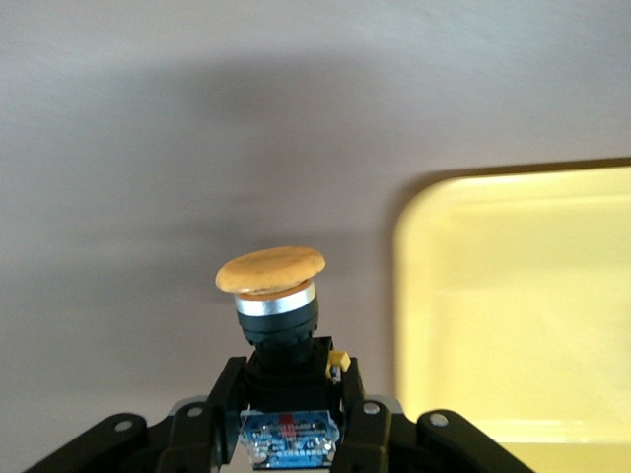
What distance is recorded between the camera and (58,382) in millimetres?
331

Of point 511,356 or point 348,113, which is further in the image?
point 511,356

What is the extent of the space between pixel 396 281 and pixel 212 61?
0.18m

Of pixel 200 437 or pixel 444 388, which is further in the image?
pixel 444 388

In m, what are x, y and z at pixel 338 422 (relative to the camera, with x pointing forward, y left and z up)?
(0.137, -0.007, -0.066)

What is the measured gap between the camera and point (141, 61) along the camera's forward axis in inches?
8.46

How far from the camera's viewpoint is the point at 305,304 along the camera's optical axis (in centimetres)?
13.8

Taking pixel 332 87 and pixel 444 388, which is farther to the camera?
pixel 444 388

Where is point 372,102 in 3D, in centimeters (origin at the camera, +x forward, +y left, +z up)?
(21.4, -3.1, 7.6)

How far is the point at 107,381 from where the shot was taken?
326 mm

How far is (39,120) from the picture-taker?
23.4 centimetres

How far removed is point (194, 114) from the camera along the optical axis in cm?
22.5

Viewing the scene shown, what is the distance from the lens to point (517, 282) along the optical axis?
0.25 meters

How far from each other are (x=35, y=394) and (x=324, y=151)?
0.34 m

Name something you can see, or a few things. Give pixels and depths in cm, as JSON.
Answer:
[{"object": "yellow-capped button", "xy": [275, 297], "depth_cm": 13.3}, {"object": "yellow tray", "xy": [514, 297], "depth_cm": 25.8}]

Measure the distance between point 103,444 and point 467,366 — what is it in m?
0.26

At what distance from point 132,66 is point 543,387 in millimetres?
359

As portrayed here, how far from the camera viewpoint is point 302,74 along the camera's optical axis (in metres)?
0.21
